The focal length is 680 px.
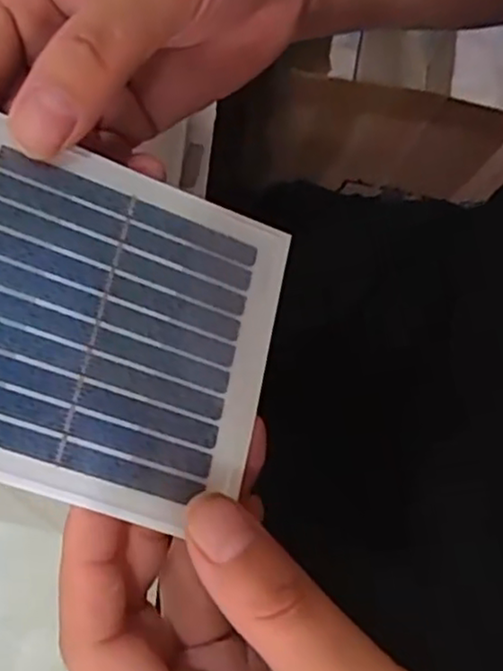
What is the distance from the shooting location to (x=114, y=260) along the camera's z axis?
185mm

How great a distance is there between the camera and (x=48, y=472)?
0.160 metres

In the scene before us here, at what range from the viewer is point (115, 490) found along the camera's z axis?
0.166m

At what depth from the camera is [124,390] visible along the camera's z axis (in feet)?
0.574

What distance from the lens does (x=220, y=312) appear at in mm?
196

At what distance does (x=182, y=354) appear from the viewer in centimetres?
18.6

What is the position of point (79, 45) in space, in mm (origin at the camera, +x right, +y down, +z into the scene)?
(-45, -73, 172)

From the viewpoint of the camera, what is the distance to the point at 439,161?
827 mm

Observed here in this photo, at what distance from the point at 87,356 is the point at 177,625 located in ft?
0.267

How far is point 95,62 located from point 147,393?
8.5 cm

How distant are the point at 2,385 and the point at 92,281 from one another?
0.038 meters

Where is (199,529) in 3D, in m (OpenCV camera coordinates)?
(-0.014, 0.047, 0.162)

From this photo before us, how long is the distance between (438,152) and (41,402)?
0.723 metres

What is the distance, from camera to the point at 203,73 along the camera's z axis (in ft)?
0.751

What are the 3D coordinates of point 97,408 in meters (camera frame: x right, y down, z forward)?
(-0.041, 0.019, 0.170)

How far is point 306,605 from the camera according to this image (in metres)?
0.157
